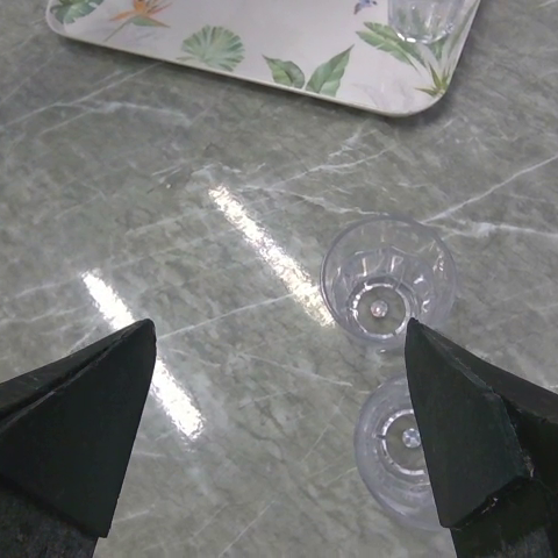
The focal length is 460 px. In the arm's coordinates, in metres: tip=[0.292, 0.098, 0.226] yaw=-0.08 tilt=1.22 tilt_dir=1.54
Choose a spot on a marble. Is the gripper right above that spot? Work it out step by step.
Marble: pixel (100, 188)
Going straight down, the gripper lands at: (324, 394)
Gap right in the picture: about -0.212 m
Gap up in the picture: about 0.194 m
Picture right, in the arm's axes = (cos(yaw), sin(yaw)) = (cos(-0.08), sin(-0.08)) = (0.997, -0.080)
Picture up, in the arm's axes = (-sin(yaw), cos(yaw)) = (0.080, 0.997)
Move = gap right * picture right + gap up * picture up = -0.212 * (0.997, -0.080) + 0.194 * (0.080, 0.997) = (-0.196, 0.210) m
Target = tip + move = (0.292, 0.098) + (-0.196, 0.210) = (0.096, 0.308) m
Distance to move = sqrt((-0.196)^2 + 0.210^2) = 0.287 m
Lined up (within 0.02 m)? 0.287 >= 0.02, so no
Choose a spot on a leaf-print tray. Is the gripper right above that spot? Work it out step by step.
Leaf-print tray: pixel (335, 51)
Going straight down, the gripper lands at: (324, 394)
Gap right in the picture: about 0.017 m
Gap up in the picture: about 0.324 m
Picture right, in the arm's axes = (cos(yaw), sin(yaw)) = (cos(-0.08), sin(-0.08)) = (0.997, -0.080)
Picture up, in the arm's axes = (-sin(yaw), cos(yaw)) = (0.080, 0.997)
Move = gap right * picture right + gap up * picture up = 0.017 * (0.997, -0.080) + 0.324 * (0.080, 0.997) = (0.043, 0.322) m
Target = tip + move = (0.292, 0.098) + (0.043, 0.322) = (0.335, 0.420) m
Distance to move = sqrt(0.043^2 + 0.322^2) = 0.325 m
Lined up (within 0.02 m)? 0.325 >= 0.02, so no
